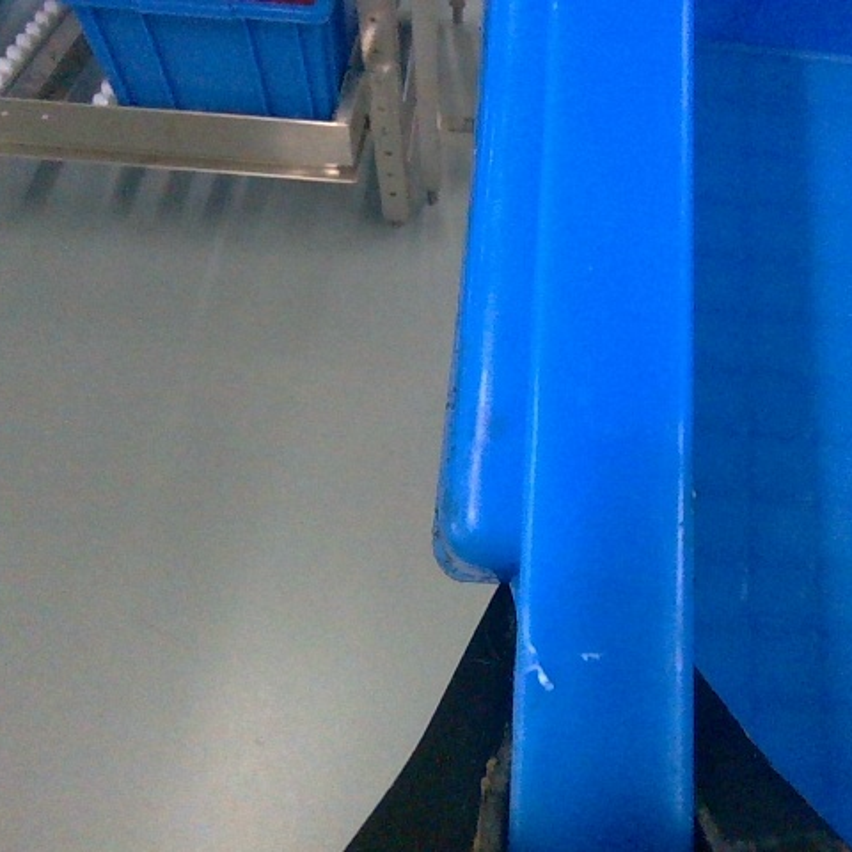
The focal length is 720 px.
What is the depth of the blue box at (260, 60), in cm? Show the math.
True size ≈ 34.2 cm
Edge pixels: (100, 60), (348, 60)
Size in pixels = 348 - 100 = 248 px
Distance = focal length * true size / size in pixels = 720 * 34.2 / 248 = 99.3 cm
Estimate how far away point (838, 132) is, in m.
0.258
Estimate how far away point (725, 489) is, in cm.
22.9
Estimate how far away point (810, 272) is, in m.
0.245
